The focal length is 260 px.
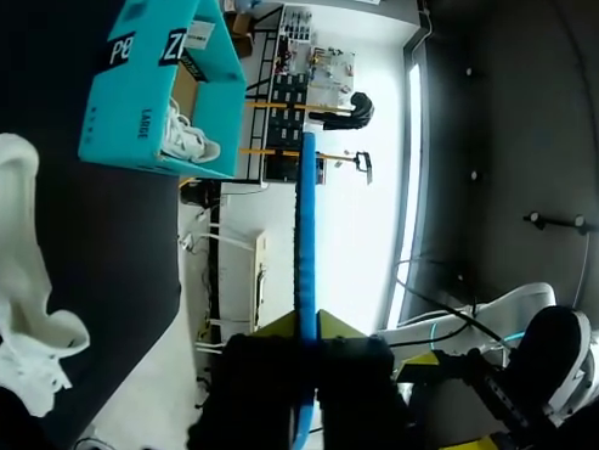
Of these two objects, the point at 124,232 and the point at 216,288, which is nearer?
the point at 124,232

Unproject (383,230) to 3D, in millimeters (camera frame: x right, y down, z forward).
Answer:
(1126, 75, 3320)

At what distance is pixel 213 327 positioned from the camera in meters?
3.369

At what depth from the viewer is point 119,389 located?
1124mm

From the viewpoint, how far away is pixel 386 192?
3267mm

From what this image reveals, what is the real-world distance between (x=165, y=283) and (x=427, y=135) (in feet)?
10.451

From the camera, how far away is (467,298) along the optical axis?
2562mm

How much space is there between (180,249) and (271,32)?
312.3 centimetres

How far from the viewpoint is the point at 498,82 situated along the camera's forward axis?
2.095 metres

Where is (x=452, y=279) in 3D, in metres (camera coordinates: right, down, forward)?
(2.146, 0.772, 3.087)

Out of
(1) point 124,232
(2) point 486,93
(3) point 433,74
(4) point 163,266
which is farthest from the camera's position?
(3) point 433,74

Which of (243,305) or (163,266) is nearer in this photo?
(163,266)

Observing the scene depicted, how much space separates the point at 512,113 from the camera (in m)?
2.004

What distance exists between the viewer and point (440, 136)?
291.3 cm

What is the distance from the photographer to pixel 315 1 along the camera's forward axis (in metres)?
2.258

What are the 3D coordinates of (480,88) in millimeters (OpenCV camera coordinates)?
(2425, -1833, 2431)

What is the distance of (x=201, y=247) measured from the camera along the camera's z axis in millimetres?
2910

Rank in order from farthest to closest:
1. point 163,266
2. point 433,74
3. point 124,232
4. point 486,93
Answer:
point 433,74 > point 486,93 > point 163,266 > point 124,232

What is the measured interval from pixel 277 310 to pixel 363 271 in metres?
1.295

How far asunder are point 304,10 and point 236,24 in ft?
2.980

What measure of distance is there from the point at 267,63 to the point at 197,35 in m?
3.154

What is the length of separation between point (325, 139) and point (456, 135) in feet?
6.102
